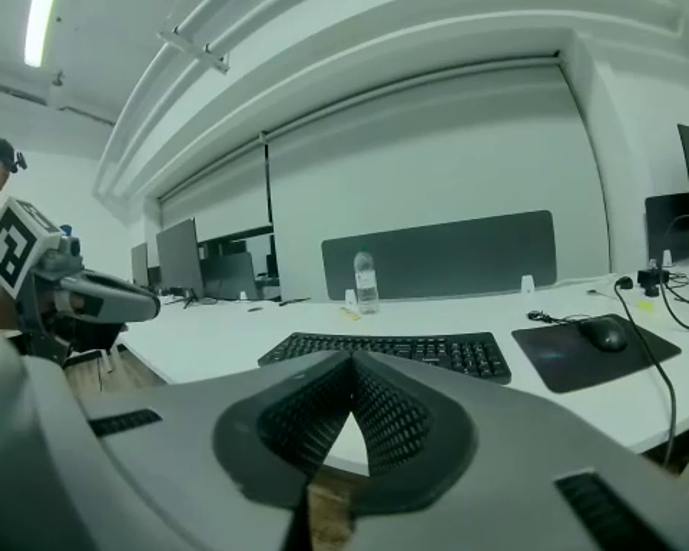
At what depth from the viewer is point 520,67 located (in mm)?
546

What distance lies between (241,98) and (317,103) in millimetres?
518

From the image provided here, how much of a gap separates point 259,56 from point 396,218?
3.832 feet

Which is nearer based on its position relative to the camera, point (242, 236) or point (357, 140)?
point (357, 140)

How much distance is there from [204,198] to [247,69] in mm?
1095

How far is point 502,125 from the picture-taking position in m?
0.671

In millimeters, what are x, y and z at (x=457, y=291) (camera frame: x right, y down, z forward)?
(365, 59, 653)

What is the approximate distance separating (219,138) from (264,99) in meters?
0.446

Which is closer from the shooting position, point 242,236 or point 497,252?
point 497,252

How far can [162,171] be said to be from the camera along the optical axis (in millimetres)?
1539

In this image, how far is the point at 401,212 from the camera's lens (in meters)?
0.942

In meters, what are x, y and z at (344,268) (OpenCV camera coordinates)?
(0.000, -0.026, 0.802)

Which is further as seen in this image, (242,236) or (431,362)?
(242,236)

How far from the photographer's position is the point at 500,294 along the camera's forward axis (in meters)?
0.596

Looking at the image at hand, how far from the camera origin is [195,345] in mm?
539

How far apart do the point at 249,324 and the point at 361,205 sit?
0.721 meters

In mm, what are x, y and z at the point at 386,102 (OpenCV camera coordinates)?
(201, -869, 868)

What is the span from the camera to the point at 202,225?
5.317 ft

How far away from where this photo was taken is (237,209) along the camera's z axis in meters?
1.409

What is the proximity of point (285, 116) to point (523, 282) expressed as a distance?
4.666 ft

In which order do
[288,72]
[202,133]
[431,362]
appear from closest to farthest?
1. [431,362]
2. [288,72]
3. [202,133]

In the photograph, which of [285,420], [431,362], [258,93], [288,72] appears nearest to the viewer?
[285,420]

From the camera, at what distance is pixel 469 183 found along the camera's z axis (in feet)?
2.601
